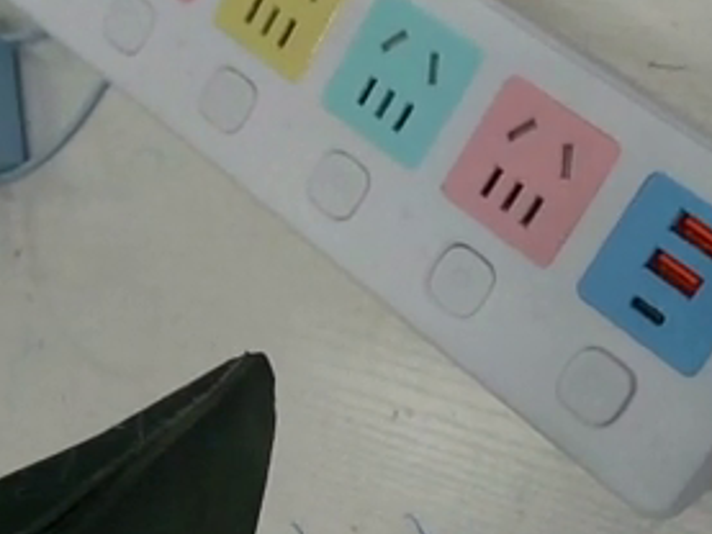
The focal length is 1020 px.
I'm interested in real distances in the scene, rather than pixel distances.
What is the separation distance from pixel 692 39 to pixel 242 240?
0.477 ft

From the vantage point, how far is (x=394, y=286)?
247 millimetres

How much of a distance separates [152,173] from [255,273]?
0.165 feet

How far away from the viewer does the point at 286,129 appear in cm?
26.4

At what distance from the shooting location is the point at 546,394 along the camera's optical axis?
0.740 ft

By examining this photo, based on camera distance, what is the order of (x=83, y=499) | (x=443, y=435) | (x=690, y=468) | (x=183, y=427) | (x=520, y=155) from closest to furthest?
(x=83, y=499)
(x=183, y=427)
(x=690, y=468)
(x=520, y=155)
(x=443, y=435)

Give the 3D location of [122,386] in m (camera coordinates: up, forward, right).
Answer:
(-0.038, 0.340, -0.073)

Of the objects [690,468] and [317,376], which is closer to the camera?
[690,468]

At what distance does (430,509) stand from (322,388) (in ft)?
0.15

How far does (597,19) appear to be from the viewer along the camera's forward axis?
0.25 metres

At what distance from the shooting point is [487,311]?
0.23 m

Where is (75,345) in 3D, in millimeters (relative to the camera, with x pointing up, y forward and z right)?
(-26, 351, -90)

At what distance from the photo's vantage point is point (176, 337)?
328mm

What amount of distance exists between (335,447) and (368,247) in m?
0.07

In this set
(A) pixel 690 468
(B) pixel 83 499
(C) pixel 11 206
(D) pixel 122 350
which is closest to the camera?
(B) pixel 83 499

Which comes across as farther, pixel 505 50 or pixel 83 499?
pixel 505 50

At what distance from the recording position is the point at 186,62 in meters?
0.28

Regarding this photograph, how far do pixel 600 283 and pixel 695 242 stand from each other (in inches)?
0.91

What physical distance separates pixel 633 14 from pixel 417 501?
0.471ft

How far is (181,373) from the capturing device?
0.33 metres

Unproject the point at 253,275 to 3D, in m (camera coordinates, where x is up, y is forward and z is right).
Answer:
(-0.003, 0.312, -0.030)

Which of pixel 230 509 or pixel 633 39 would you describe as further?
pixel 633 39

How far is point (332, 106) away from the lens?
25.6cm
